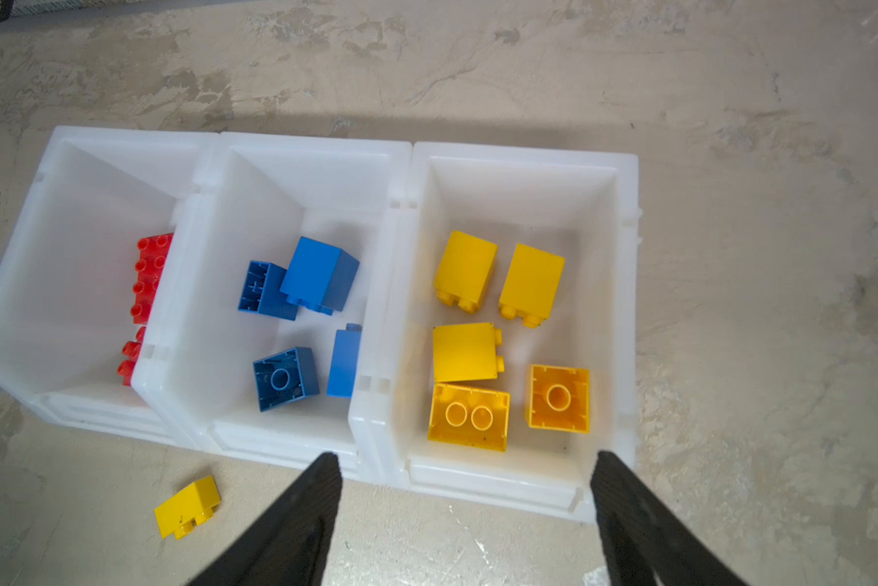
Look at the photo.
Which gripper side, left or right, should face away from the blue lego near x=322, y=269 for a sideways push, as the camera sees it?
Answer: right
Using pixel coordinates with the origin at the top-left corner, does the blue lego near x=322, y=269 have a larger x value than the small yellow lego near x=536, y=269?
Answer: no
